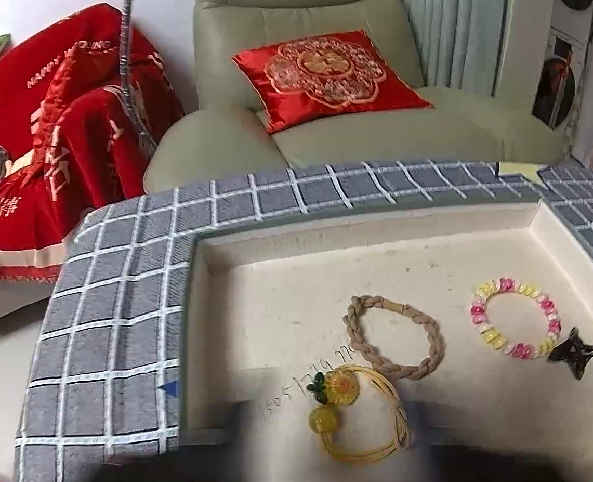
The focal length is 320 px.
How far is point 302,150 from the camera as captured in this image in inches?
23.72

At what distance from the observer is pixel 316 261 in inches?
8.76

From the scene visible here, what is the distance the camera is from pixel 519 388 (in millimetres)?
135

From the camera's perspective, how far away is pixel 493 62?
2.775ft

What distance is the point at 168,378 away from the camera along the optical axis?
0.166 m

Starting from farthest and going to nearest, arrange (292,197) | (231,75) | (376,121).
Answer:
1. (231,75)
2. (376,121)
3. (292,197)

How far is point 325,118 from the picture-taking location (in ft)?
2.295

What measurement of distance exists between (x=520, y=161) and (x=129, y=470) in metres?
0.809

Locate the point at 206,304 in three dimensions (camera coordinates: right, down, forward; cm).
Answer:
(-5.7, 3.8, 19.3)

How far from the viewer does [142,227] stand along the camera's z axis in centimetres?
28.2

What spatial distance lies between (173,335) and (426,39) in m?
1.293

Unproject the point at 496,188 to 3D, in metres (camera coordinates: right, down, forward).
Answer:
(0.215, -0.066, 0.301)

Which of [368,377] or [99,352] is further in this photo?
[99,352]

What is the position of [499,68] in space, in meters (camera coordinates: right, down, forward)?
(0.691, -0.658, 0.863)

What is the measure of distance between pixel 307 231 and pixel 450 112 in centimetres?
70.7

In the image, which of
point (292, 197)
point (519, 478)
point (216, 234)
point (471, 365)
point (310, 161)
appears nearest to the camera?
point (519, 478)

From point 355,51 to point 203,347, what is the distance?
0.886 metres

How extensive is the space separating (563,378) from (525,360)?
1.26 inches

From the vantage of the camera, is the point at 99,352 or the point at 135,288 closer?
the point at 99,352

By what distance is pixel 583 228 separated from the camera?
0.811ft

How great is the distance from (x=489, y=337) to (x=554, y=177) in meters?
0.322

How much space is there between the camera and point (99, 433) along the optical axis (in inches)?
5.41

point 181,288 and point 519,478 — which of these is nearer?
point 519,478
